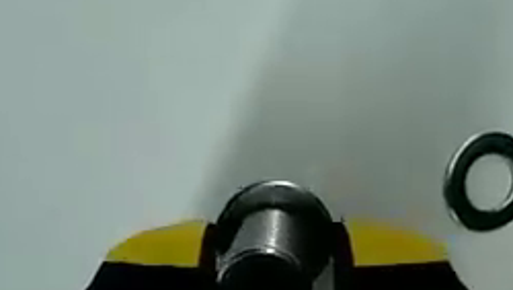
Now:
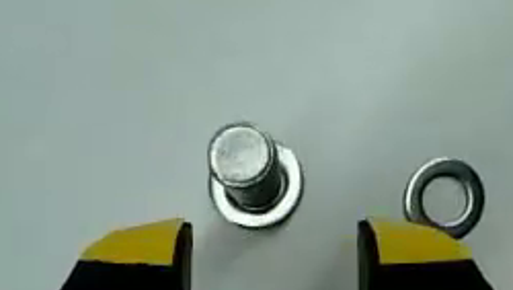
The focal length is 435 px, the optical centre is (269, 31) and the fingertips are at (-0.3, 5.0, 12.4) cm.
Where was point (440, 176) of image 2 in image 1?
[482, 154]
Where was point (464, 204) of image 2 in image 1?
[511, 183]
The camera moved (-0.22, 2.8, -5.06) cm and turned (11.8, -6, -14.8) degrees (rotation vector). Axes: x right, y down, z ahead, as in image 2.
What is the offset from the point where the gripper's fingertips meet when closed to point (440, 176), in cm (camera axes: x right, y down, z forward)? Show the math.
In image 1: (482, 154)
Lens distortion: noticeable, but triangulation still works here
Without the rotation = (482, 154) rotated by (-11.8, 6, 14.8) degrees = (509, 336)
Shift in y = 336 − 176 = 160 px
Pixels from centre = 336 − 31 = 305 px
Depth = (focal length × move down − pixels from centre × move ahead) ÷ shift = (435 × 2.8 − 305 × (-5.06)) ÷ 160 = (1218 − (-1543.3)) ÷ 160 = 2761.3 ÷ 160 = 17.3 cm
Right of the camera ≈ 7.5 cm
Down from the camera ≈ 6.3 cm
From the fingertips = (right, down, depth) − fingertips = (7.5, 6.3, 17.3) − (-0.3, 5.0, 12.4) = (7.8, 1.3, 4.9) cm
If I closed now, would that point be between the fingertips? no
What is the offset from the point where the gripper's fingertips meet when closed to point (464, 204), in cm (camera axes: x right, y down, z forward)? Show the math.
In image 1: (511, 183)
Lens distortion: noticeable, but triangulation still works here
Without the rotation = (511, 183) rotated by (-11.8, 6, 14.8) degrees = (539, 385)
Shift in y = 385 − 204 = 181 px
Pixels from centre = 385 − 31 = 354 px
Depth = (focal length × move down − pixels from centre × move ahead) ÷ shift = (435 × 2.8 − 354 × (-5.06)) ÷ 181 = (1218 − (-1791.24)) ÷ 181 = 3009.24 ÷ 181 = 16.6 cm
Right of the camera ≈ 8.6 cm
Down from the camera ≈ 7.6 cm
From the fingertips = (right, down, depth) − fingertips = (8.6, 7.6, 16.6) − (-0.3, 5.0, 12.4) = (8.9, 2.6, 4.2) cm
If I closed now, would that point be between the fingertips? no
